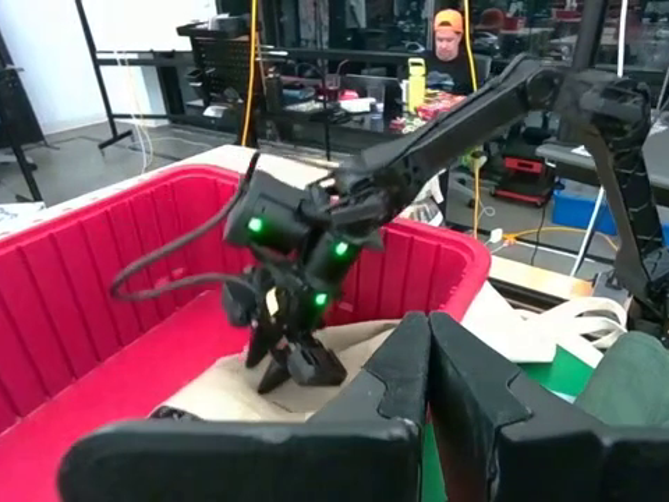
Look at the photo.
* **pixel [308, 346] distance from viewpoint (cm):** 44
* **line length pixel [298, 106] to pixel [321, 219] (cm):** 207
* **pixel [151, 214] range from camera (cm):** 61
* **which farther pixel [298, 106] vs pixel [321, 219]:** pixel [298, 106]
